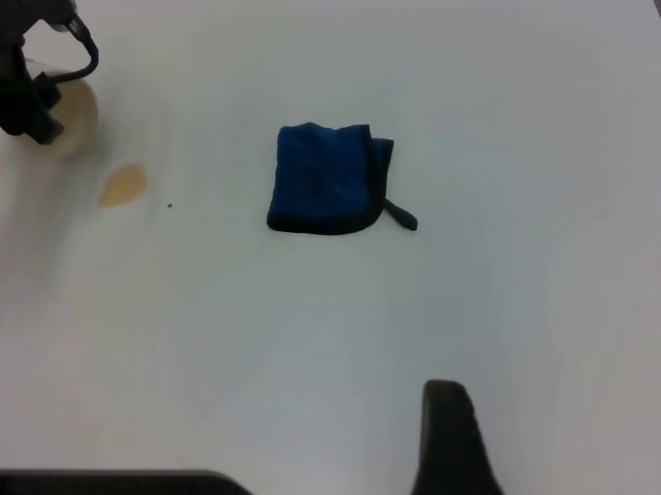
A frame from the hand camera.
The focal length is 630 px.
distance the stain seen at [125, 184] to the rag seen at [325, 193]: 19.8 cm
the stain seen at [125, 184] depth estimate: 61.5 cm
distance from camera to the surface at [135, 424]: 48.5 cm
